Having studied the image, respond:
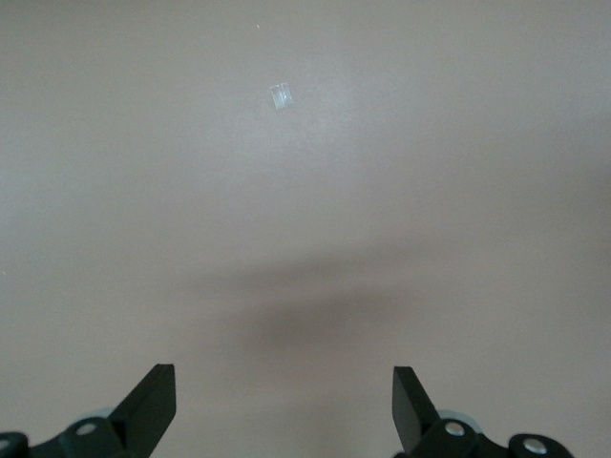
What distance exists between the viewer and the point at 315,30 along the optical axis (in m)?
0.478

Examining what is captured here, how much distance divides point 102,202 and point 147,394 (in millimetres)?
469

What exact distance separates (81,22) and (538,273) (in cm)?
71.6

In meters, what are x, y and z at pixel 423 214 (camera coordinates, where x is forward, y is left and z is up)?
(0.521, -0.162, 0.027)

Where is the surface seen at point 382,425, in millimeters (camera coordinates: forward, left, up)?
(581, -117, -304)

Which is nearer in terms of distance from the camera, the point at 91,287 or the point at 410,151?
the point at 410,151

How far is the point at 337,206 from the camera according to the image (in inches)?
20.46

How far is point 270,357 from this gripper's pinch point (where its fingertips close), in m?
0.418

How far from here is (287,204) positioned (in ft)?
1.704

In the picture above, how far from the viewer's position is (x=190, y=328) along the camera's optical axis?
552 mm

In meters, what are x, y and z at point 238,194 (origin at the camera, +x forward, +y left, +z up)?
(0.516, 0.098, 0.054)

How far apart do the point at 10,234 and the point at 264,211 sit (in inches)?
14.48

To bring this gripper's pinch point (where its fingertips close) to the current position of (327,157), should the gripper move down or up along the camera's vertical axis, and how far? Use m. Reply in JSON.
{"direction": "up", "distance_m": 0.165}

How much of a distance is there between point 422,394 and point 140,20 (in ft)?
1.792

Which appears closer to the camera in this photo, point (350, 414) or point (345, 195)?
point (345, 195)

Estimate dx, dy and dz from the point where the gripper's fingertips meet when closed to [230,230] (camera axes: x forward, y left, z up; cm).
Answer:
(36.1, 10.0, 6.6)

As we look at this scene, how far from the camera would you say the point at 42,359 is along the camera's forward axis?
1.842 feet

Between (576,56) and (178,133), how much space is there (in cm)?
53.9

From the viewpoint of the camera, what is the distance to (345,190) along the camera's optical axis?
0.516m

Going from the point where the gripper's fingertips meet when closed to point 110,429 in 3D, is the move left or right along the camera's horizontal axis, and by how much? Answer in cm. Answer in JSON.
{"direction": "left", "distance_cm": 4.6}

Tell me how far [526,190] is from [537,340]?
0.229m

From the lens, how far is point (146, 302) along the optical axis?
545 mm

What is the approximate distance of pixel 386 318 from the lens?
54.9 cm

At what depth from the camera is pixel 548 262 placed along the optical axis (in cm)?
53.4

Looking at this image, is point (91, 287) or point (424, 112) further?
point (91, 287)
